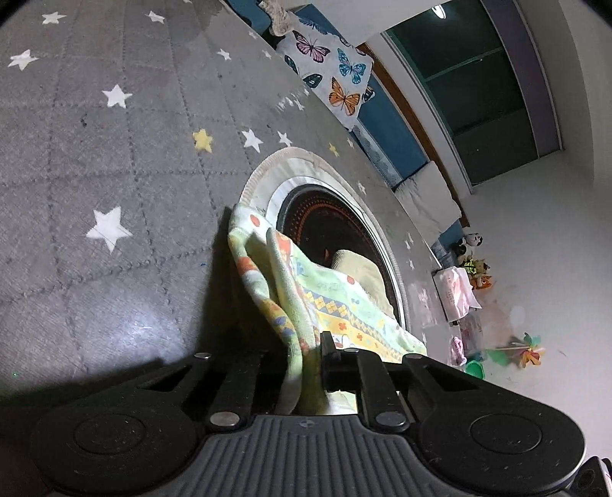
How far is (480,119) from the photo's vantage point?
220.8cm

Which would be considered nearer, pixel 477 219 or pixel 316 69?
pixel 316 69

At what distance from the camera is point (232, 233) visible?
6.81 inches

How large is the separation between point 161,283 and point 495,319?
2.471 meters

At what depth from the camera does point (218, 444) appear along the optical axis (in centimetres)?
5.1

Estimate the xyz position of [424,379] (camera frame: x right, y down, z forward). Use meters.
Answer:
(0.036, 0.034, 0.079)

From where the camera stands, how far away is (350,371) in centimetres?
10.1

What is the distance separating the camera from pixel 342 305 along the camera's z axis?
0.666 feet

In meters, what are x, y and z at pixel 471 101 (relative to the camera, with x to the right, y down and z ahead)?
(1.603, -1.643, 2.086)

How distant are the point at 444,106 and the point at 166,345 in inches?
117.90

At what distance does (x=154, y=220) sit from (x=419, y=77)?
2714 mm

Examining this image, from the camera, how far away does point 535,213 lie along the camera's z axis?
6.876 ft

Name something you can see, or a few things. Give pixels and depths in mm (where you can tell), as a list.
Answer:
- butterfly-print cushion (329, 72): 1192 mm
- desk (115, 172): 124 mm
- patterned cloth (329, 302): 196 mm
- pale yellow cloth (360, 271)
- dark window (493, 76)

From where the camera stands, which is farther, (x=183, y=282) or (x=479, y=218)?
(x=479, y=218)

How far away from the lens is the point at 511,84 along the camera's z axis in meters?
1.770

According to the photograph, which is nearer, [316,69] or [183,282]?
[183,282]

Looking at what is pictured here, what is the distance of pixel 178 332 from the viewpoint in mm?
131

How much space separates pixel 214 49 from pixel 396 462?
0.372 metres
